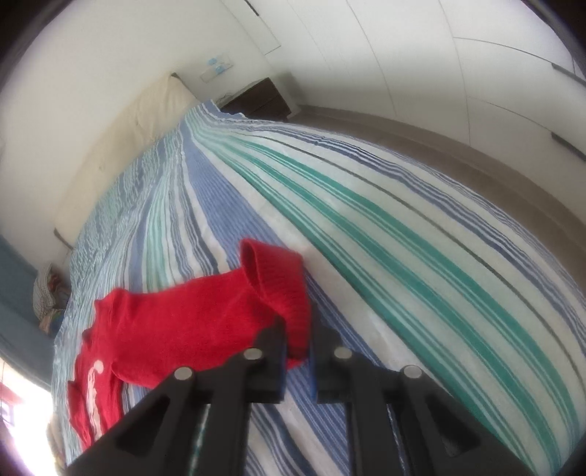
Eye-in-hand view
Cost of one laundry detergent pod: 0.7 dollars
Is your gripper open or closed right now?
Closed, or nearly so
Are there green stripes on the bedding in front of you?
Yes, the bedding has green stripes.
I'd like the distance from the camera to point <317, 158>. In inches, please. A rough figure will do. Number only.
8
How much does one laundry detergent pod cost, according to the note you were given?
One laundry detergent pod costs 0.7 dollars.
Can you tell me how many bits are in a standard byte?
A standard byte has eight bits.
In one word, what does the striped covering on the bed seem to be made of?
Fabric
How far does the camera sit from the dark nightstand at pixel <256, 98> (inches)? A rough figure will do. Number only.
46
